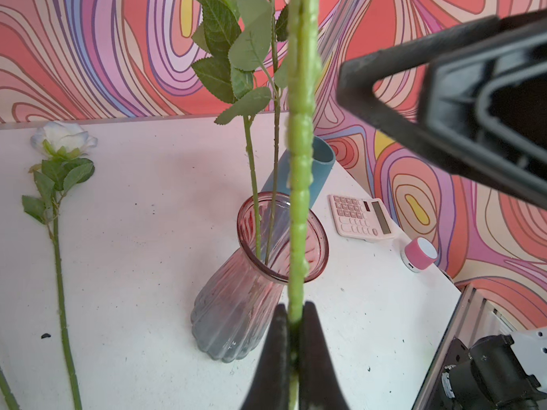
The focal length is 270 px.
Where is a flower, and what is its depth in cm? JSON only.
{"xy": [63, 141], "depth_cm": 43.0}
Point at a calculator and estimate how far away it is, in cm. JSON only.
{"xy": [361, 217], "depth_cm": 66.3}
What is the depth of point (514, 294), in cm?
64.1
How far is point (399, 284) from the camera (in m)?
0.588
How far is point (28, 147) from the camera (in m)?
0.445
